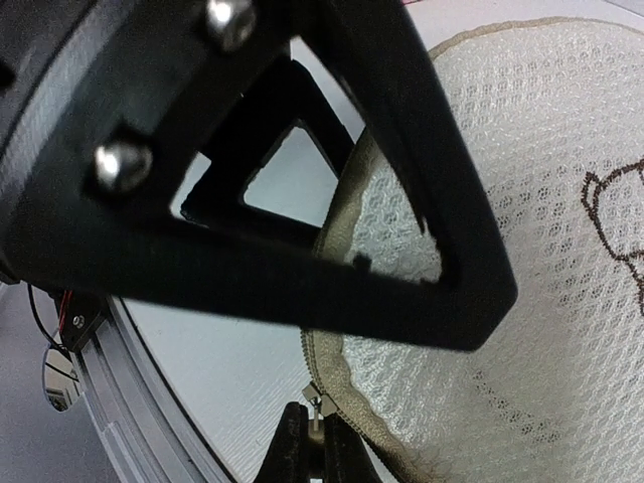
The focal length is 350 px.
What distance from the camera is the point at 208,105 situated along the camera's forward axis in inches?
1.62

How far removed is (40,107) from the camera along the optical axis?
0.032m

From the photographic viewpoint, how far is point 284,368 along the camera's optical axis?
227mm

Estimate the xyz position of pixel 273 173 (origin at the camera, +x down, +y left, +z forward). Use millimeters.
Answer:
(-64, 39, 316)

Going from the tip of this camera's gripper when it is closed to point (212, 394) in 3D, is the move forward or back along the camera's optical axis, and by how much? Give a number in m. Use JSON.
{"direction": "forward", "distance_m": 0.140}

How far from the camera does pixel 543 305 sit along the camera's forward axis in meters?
0.065

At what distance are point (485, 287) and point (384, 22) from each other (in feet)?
0.163

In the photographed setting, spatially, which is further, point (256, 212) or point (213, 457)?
point (213, 457)

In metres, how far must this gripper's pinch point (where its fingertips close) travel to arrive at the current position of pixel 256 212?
0.065

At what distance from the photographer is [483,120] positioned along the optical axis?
0.082 m

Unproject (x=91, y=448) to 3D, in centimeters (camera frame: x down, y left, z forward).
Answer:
(18.8, 20.5, 23.1)

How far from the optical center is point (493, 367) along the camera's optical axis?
66mm

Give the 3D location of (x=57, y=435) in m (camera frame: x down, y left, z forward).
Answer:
(0.199, 0.265, 0.248)

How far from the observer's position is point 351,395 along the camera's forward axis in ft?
0.243

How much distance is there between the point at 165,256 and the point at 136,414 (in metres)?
0.271

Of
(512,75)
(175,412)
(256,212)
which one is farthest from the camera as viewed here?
(175,412)

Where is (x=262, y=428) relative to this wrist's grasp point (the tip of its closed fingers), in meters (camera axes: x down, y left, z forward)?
(0.076, 0.037, 0.117)

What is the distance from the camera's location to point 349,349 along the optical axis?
77 millimetres

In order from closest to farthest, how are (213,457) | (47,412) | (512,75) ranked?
(512,75)
(213,457)
(47,412)

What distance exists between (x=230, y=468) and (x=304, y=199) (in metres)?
0.218

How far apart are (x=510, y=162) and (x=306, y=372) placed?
0.189 m

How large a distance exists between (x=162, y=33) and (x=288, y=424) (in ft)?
0.278

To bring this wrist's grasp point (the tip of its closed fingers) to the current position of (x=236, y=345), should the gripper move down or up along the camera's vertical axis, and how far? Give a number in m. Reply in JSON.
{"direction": "down", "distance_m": 0.026}

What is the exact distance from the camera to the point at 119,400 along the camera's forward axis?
0.248m

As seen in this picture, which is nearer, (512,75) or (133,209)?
(133,209)

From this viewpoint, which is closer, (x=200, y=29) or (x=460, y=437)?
(x=200, y=29)

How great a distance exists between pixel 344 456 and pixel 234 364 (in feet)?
0.629
